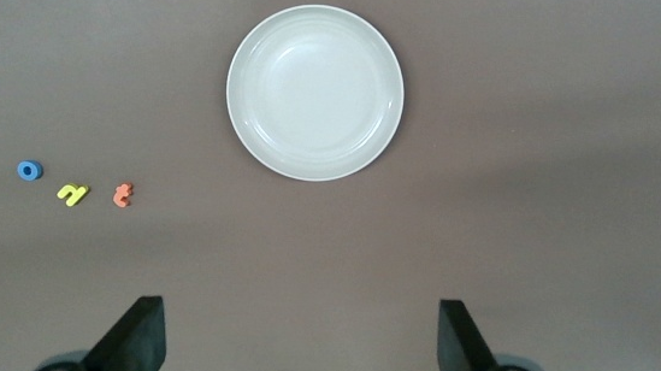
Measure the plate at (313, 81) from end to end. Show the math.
Actual size ≈ 19.7 cm
Edge pixels: (226, 92), (402, 92)
Size in pixels = 402 − 226 = 176 px
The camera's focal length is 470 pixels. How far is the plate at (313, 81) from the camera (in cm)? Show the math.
Depth = focal length × actual size / size in pixels = 470 × 19.7 / 176 = 52.6 cm
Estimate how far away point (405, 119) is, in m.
0.547
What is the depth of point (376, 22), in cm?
52.2
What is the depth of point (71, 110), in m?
0.558
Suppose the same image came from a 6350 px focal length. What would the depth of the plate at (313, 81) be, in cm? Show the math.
Depth = focal length × actual size / size in pixels = 6350 × 19.7 / 176 = 710.8 cm
